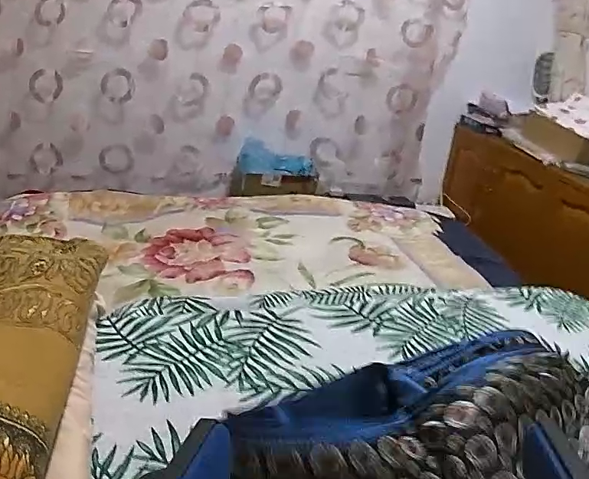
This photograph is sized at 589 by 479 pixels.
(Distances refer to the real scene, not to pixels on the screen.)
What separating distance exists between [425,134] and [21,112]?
6.110ft

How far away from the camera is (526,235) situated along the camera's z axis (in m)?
1.714

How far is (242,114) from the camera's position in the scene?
1.983 m

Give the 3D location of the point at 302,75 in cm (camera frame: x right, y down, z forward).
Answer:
(1.7, -70.9, 196.8)

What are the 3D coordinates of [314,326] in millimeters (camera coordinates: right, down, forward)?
(16, 73, 392)

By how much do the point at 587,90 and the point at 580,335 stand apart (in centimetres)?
192.4

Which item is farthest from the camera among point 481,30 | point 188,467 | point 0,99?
point 481,30

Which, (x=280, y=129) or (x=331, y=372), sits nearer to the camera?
(x=331, y=372)

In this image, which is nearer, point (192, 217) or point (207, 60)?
point (192, 217)

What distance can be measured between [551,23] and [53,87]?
7.772 ft

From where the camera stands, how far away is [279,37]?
188.7 cm

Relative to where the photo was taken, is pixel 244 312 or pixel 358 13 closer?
pixel 244 312

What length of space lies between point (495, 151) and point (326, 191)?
781mm

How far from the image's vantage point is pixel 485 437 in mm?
222

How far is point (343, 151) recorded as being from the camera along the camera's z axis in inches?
83.43

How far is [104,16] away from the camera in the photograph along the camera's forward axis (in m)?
1.685

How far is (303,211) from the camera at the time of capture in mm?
1408

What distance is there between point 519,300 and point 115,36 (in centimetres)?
184.7

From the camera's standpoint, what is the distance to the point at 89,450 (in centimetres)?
23.9

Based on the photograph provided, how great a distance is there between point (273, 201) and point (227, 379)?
45.55 inches

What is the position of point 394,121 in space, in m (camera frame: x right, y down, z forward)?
(0.444, -0.551, 2.105)

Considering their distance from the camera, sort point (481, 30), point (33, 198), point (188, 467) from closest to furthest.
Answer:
point (188, 467), point (33, 198), point (481, 30)

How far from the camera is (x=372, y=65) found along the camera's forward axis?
78.42 inches
